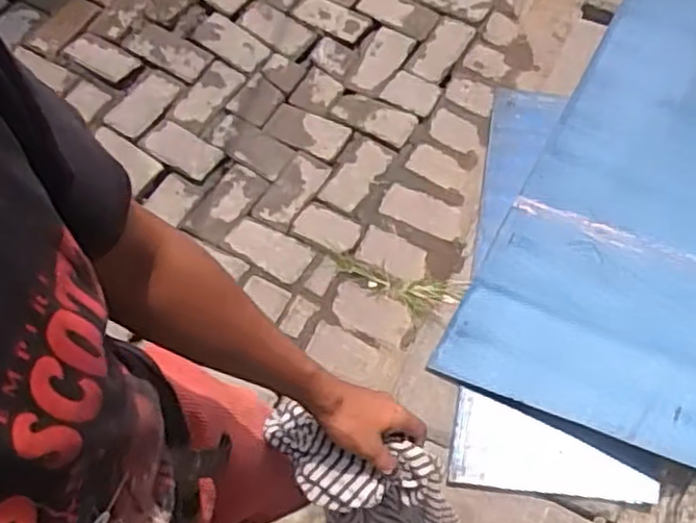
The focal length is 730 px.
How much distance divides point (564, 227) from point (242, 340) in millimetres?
1246

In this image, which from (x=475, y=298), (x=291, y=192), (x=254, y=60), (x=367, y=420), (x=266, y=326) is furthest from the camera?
(x=254, y=60)

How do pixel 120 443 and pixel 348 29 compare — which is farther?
pixel 348 29

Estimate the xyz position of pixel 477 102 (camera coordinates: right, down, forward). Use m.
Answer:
(0.326, -0.399, 1.867)

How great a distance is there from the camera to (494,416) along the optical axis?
1489 millimetres

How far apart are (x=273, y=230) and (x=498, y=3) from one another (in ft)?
2.94

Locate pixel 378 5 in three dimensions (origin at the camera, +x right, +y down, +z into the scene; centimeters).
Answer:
(8.2, -68.9, 202.1)

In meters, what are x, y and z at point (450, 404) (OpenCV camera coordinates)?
(0.213, 0.296, 1.504)

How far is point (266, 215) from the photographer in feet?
5.68

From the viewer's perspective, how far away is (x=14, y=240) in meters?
0.28

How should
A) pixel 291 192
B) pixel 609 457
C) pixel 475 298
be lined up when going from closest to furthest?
pixel 609 457
pixel 475 298
pixel 291 192

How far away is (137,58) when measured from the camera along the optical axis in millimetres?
1991

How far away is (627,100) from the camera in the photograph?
1877mm

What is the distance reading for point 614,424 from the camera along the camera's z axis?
54.64 inches

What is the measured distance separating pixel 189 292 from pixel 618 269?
1.27m

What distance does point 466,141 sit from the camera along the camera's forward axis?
180.8 centimetres

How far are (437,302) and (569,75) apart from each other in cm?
76.0

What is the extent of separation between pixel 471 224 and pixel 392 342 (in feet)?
1.12

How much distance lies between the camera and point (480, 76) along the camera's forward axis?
1.91m

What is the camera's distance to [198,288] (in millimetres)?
529

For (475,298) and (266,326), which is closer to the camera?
(266,326)

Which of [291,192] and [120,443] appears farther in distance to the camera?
[291,192]

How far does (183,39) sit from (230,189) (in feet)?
1.68
